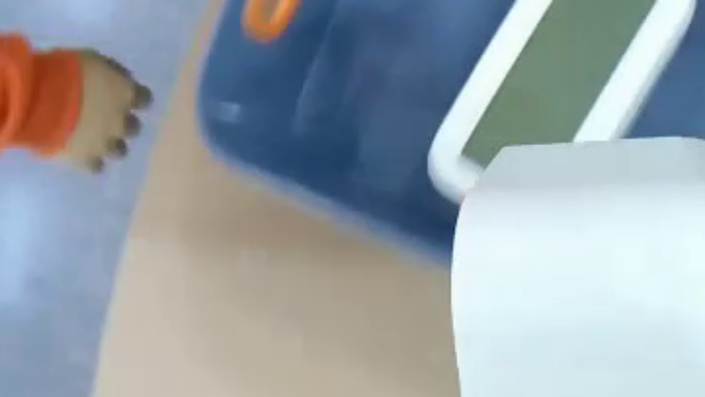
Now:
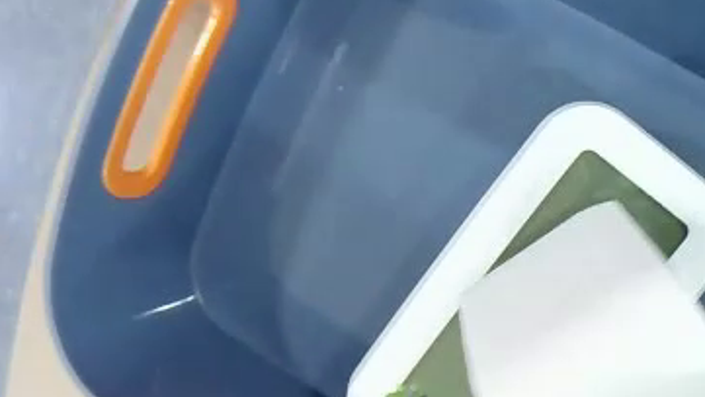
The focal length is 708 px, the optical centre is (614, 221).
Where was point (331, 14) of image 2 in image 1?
out of view
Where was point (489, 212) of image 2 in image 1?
out of view
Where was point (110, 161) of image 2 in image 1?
[252, 4]
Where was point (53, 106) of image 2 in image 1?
[109, 170]
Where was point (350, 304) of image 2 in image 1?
[426, 123]
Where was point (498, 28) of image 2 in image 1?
out of view
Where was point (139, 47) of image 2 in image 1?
out of view
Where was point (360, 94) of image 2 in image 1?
out of view
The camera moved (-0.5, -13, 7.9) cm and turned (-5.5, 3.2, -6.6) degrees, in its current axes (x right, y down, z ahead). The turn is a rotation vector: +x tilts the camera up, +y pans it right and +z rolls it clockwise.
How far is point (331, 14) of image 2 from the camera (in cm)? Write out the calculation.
Match in image 1: out of view, so can't triangulate
Estimated depth ≈ 25.2 cm
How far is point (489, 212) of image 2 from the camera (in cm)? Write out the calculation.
Match in image 1: out of view, so can't triangulate
Estimated depth ≈ 21.2 cm
